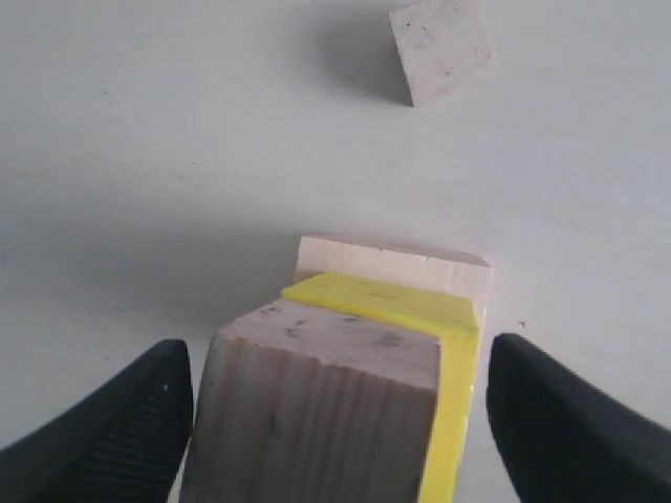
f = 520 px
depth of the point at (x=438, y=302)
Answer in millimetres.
183
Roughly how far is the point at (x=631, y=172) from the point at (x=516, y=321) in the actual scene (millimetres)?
95
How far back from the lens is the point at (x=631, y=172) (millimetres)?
264
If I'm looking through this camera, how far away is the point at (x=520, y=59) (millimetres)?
275
